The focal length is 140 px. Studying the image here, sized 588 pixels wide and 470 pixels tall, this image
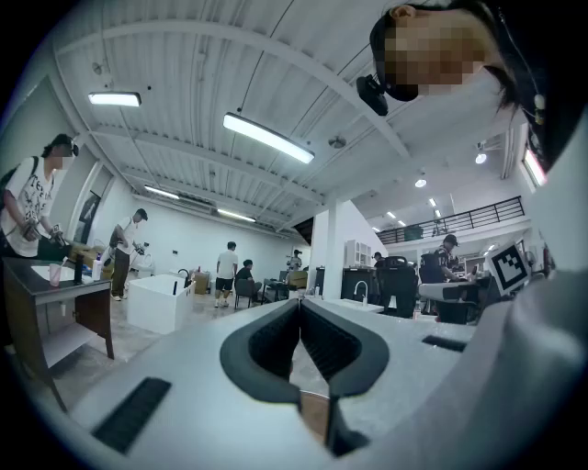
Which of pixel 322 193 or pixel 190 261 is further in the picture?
pixel 190 261

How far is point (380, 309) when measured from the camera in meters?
1.407

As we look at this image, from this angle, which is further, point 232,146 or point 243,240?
point 243,240

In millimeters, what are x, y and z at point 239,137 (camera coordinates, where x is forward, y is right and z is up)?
(1731, -836, 1418)

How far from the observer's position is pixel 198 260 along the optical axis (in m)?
3.849

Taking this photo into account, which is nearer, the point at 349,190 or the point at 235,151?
the point at 235,151

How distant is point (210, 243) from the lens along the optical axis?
13.452ft

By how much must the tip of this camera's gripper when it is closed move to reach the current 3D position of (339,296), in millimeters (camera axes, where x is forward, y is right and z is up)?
(2018, 715, -1000)

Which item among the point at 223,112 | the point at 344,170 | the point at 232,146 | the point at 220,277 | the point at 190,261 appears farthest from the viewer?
the point at 190,261

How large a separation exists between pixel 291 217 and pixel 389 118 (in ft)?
11.266

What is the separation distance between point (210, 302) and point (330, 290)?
2.882 meters

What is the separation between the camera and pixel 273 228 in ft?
15.724

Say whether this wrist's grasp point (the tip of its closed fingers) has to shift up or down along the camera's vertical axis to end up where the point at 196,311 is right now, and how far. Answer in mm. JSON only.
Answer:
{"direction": "down", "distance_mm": 1464}

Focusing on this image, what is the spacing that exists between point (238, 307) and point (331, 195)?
334.6cm

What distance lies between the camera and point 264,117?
1.433 metres

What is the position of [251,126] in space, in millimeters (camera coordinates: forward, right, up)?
(1214, -470, 1127)

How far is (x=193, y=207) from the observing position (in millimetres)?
3685

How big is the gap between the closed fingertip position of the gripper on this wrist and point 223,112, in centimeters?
221.4

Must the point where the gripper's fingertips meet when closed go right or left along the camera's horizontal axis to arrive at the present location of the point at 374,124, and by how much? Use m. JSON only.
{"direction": "right", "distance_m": 0.853}

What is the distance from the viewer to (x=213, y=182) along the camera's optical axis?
2901 millimetres

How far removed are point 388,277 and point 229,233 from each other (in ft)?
14.698

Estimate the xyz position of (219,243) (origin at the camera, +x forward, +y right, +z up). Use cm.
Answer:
(421.9, -252.6, -36.2)

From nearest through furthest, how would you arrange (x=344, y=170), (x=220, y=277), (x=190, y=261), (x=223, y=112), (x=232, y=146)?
(x=223, y=112) < (x=232, y=146) < (x=344, y=170) < (x=220, y=277) < (x=190, y=261)

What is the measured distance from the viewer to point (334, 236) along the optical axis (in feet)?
7.849

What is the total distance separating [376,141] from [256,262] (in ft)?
14.813

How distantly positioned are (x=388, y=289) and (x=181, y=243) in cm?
531.6

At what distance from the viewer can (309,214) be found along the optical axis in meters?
3.496
